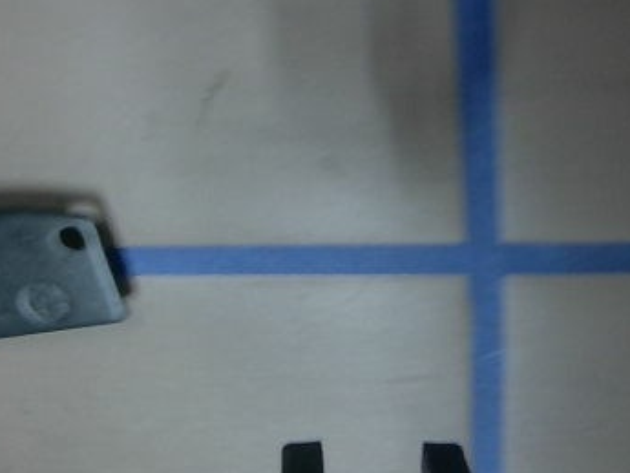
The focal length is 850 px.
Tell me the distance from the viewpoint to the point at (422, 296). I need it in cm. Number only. 24.6
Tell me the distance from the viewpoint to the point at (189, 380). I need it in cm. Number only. 26.8
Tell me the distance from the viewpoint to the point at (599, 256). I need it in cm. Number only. 23.4
